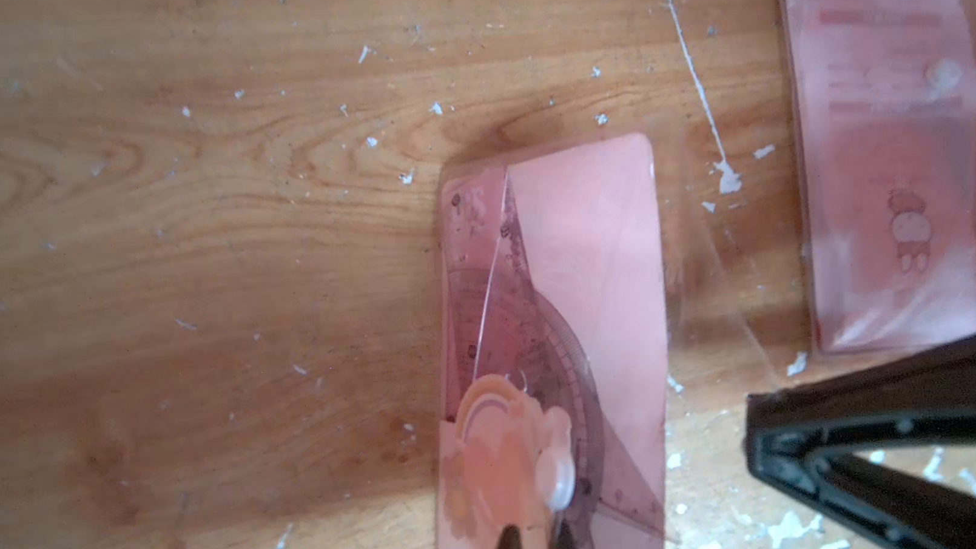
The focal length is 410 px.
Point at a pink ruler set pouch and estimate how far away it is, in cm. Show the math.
Pixel: (889, 81)
Endpoints: (801, 159), (975, 142)
Apparent size = √((975 − 801)² + (159 − 142)²) = 175 px
Physical size ≈ 7.6 cm
Depth = focal length × physical size ÷ apparent size = 410 × 7.6 ÷ 175 = 17.8 cm
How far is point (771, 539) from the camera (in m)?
0.161
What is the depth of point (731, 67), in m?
0.173
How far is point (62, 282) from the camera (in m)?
0.136
